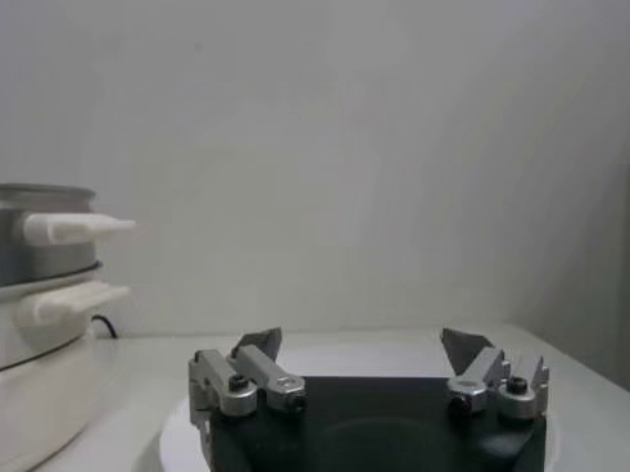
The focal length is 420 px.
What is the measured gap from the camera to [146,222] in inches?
27.17

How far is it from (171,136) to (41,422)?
45.5cm

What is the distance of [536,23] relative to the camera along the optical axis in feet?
2.197

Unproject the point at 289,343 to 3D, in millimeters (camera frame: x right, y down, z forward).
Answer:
(-38, 163, 641)

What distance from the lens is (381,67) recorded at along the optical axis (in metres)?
0.674

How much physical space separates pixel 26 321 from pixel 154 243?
367mm

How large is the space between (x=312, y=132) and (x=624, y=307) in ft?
2.061

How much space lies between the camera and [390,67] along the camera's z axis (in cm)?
67.4

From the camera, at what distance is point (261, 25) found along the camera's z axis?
26.36 inches

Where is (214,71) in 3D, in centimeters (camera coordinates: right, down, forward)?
(-15.7, -26.0, 67.5)

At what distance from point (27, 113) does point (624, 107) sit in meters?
0.977

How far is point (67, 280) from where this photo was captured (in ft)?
1.202

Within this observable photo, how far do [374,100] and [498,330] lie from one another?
0.428m

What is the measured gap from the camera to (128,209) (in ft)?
2.261

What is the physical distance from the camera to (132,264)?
694 mm

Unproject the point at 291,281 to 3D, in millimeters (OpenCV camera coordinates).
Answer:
(-37, 75, 698)

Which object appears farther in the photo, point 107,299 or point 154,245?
point 154,245

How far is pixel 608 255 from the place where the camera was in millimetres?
700

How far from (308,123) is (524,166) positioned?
36.9cm

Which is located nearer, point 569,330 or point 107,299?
point 107,299

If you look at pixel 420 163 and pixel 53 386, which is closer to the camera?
pixel 53 386
